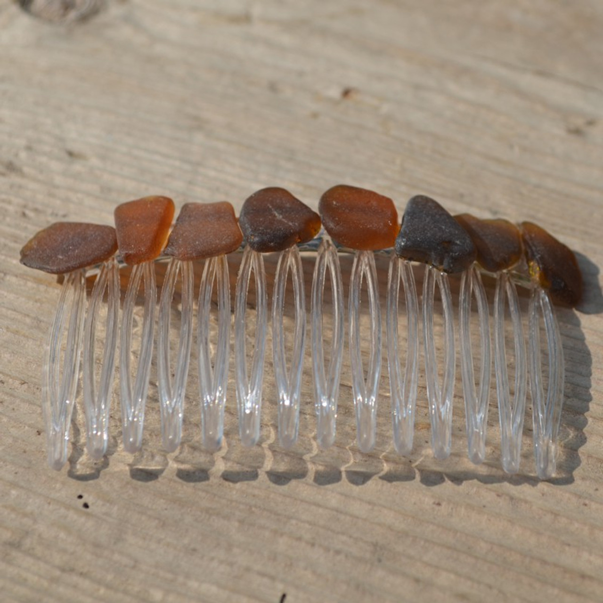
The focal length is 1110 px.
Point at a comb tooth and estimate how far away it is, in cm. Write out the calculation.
Location: (336, 344)
Edge pixels: (325, 447), (327, 239)
Apparent span = sqrt((327 - 325)^2 + (447 - 239)^2) = 208 px
True span ≈ 3.1 cm
Depth = focal length * true span / apparent span = 1110 * 3.1 / 208 = 16.5 cm
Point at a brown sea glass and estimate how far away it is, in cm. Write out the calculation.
Location: (69, 247)
Edge pixels: (21, 256), (116, 239)
Apparent span = sqrt((116 - 21)^2 + (256 - 239)^2) = 97 px
True span ≈ 1.5 cm
Depth = focal length * true span / apparent span = 1110 * 1.5 / 97 = 17.2 cm
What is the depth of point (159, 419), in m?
0.160
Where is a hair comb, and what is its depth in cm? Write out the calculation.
Location: (291, 236)
Edge pixels: (55, 316), (557, 324)
Apparent span = sqrt((557 - 55)^2 + (324 - 316)^2) = 502 px
True span ≈ 7.5 cm
Depth = focal length * true span / apparent span = 1110 * 7.5 / 502 = 16.6 cm
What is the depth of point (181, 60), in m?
0.207
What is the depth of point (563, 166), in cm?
19.3
